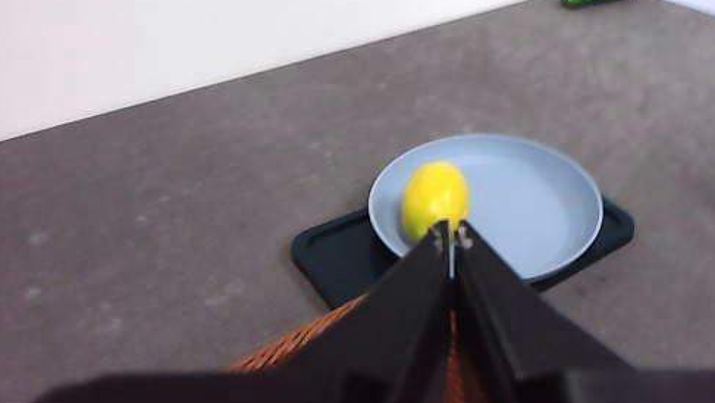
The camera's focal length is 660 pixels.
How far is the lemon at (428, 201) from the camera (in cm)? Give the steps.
True size ≈ 5.4 cm
Opposite edges: (401, 201), (467, 201)
Size in the image = 467 - 401 = 66 px
Depth = focal length × true size / size in the image = 660 × 5.4 / 66 = 54.0 cm
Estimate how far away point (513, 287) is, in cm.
10.1
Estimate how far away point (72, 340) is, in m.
0.466
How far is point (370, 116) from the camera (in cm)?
75.0
